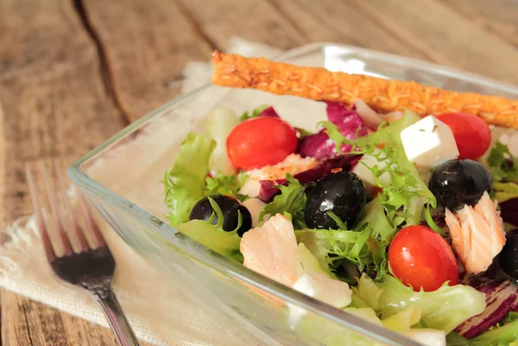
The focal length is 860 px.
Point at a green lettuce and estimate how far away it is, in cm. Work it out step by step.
Location: (429, 303)
Opposite edges: (358, 291), (483, 310)
Size in pixels = sqrt((483 - 358)^2 + (310 - 291)^2) = 126 px
Physical size: about 4.5 cm
Distance from the camera = focal length * physical size / size in pixels = 860 * 4.5 / 126 = 30.7 cm
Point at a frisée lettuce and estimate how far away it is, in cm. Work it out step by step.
Location: (398, 168)
Opposite edges: (330, 122), (420, 220)
Size in pixels = sqrt((420 - 330)^2 + (220 - 122)^2) = 133 px
Physical size: about 5.2 cm
Distance from the camera = focal length * physical size / size in pixels = 860 * 5.2 / 133 = 33.6 cm
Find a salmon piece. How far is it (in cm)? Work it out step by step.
Location: (476, 233)
Opposite edges: (476, 273), (484, 192)
Size in pixels = sqrt((484 - 476)^2 + (273 - 192)^2) = 81 px
Physical size: about 3.1 cm
Distance from the camera = focal length * physical size / size in pixels = 860 * 3.1 / 81 = 32.9 cm
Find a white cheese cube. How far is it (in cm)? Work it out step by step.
Location: (319, 292)
Opposite edges: (287, 304), (348, 285)
Size in pixels = sqrt((348 - 287)^2 + (304 - 285)^2) = 64 px
Physical size: about 2.2 cm
Distance from the camera = focal length * physical size / size in pixels = 860 * 2.2 / 64 = 29.6 cm
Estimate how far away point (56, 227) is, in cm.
39.5
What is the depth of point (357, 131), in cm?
37.4
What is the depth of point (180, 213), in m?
0.365
